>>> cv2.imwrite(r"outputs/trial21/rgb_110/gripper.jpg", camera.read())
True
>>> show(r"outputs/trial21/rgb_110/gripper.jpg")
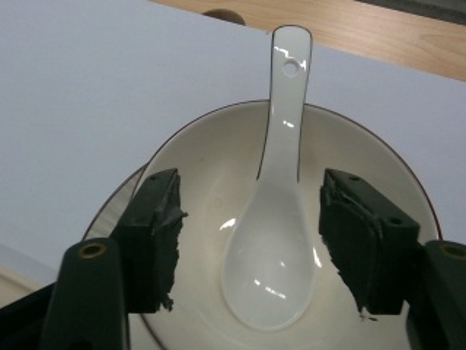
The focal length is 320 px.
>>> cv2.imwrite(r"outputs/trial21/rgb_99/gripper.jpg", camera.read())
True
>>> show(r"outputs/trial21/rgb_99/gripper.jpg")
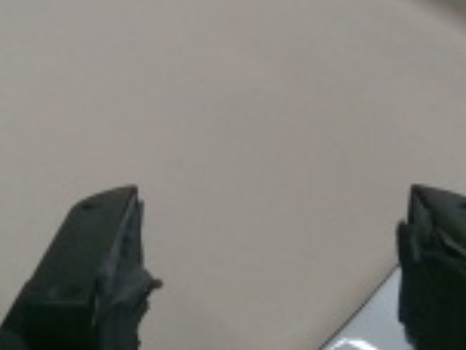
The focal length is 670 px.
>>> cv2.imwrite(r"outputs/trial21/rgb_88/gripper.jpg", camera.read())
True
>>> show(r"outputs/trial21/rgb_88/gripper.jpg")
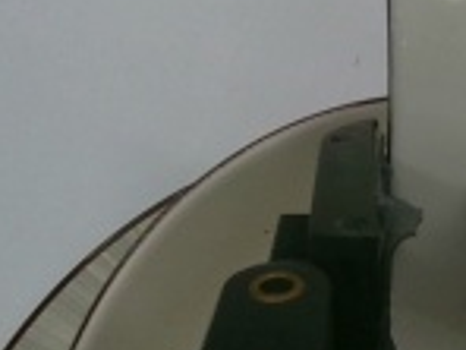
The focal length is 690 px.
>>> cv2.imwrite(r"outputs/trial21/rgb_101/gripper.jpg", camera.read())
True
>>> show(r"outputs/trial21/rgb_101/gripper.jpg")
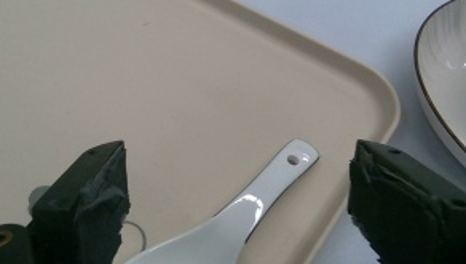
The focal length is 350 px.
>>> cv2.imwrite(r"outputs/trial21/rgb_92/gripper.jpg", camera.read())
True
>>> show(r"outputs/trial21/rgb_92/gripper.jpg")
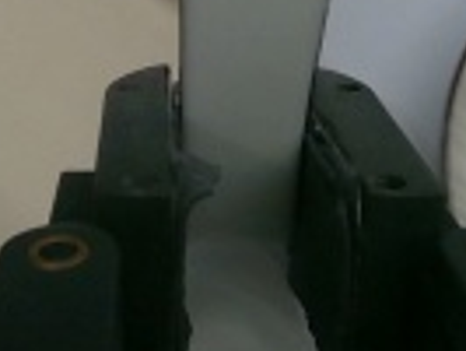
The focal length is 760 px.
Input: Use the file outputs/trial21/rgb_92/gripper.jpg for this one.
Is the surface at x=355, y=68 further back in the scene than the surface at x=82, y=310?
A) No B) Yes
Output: B) Yes
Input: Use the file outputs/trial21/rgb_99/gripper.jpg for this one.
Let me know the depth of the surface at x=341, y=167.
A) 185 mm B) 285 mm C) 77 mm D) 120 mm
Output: A) 185 mm
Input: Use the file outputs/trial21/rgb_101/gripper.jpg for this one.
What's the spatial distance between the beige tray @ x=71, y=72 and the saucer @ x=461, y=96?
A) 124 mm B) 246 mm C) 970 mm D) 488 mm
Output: B) 246 mm
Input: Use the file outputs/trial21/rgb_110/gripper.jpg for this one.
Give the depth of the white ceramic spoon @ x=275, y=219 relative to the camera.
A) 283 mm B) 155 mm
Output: B) 155 mm
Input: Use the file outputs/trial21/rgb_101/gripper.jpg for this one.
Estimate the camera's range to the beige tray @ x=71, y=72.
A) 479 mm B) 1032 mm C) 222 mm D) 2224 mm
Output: C) 222 mm
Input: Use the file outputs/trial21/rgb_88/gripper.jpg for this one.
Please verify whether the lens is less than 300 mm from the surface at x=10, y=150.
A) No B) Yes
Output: B) Yes
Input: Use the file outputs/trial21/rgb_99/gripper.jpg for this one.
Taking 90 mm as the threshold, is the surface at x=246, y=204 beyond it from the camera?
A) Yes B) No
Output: A) Yes
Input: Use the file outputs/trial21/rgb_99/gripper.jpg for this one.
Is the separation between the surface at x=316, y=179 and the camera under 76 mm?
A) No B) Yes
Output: A) No
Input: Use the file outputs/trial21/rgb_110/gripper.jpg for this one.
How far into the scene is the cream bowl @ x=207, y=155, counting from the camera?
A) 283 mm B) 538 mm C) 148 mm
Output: C) 148 mm
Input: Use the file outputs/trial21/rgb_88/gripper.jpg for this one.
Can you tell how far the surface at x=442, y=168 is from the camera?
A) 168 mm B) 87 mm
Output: B) 87 mm
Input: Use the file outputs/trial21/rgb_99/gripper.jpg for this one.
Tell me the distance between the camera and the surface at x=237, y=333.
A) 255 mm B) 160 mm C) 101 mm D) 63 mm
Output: B) 160 mm
